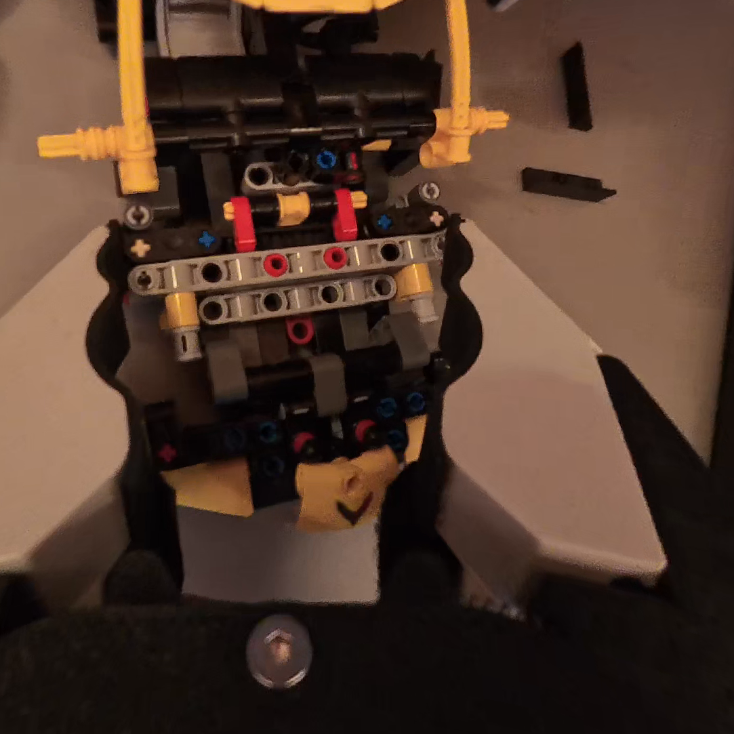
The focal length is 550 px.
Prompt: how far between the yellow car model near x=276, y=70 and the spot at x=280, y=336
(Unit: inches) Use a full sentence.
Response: The spot at x=280, y=336 lies at a distance from the yellow car model near x=276, y=70 of about 2.7 inches.

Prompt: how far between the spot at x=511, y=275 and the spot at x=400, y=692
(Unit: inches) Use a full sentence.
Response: The spot at x=400, y=692 lies at a distance from the spot at x=511, y=275 of about 3.1 inches.

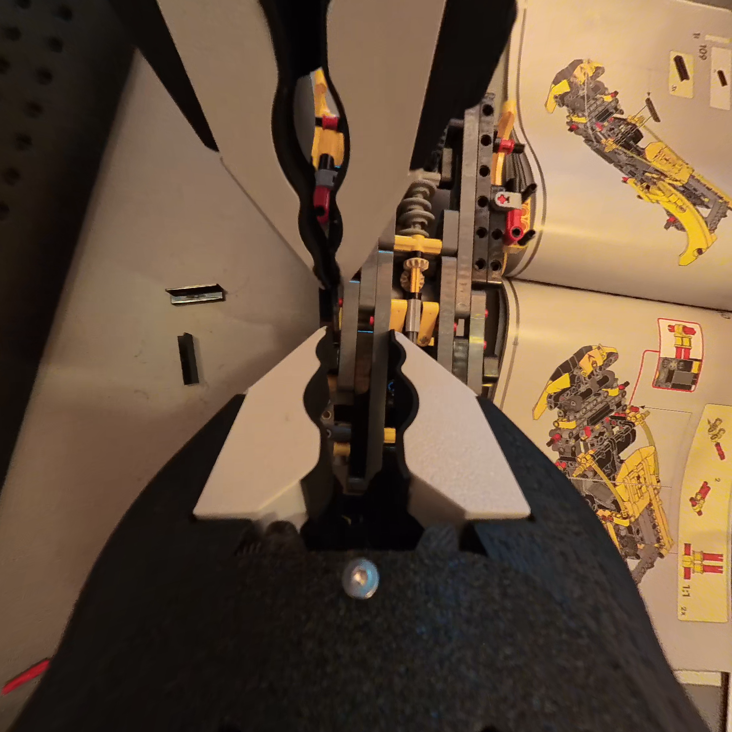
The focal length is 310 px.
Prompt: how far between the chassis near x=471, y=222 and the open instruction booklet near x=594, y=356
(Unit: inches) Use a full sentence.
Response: The open instruction booklet near x=594, y=356 lies at a distance from the chassis near x=471, y=222 of about 5.0 inches.

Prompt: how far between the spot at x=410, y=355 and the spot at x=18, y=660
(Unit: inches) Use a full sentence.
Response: The spot at x=18, y=660 lies at a distance from the spot at x=410, y=355 of about 11.1 inches.

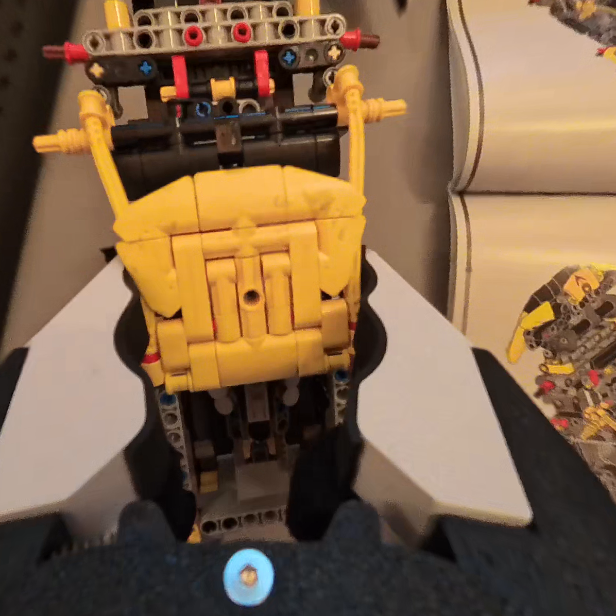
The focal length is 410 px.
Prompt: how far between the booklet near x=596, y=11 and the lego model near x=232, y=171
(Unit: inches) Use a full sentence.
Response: The lego model near x=232, y=171 lies at a distance from the booklet near x=596, y=11 of about 10.5 inches.

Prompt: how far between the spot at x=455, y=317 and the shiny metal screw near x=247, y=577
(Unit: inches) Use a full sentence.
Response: The shiny metal screw near x=247, y=577 lies at a distance from the spot at x=455, y=317 of about 8.1 inches.

